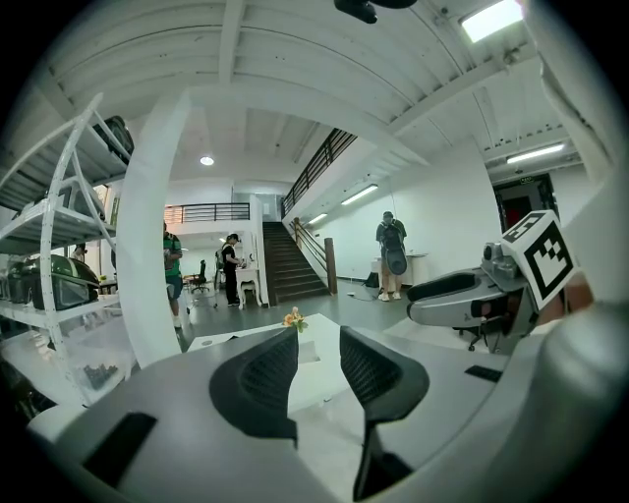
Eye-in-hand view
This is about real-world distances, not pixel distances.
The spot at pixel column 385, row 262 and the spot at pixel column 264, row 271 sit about 2.2m from each other.
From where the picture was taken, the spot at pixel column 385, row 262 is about 2.5m away.
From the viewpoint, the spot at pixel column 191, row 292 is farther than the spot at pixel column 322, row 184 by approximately 1.0m.
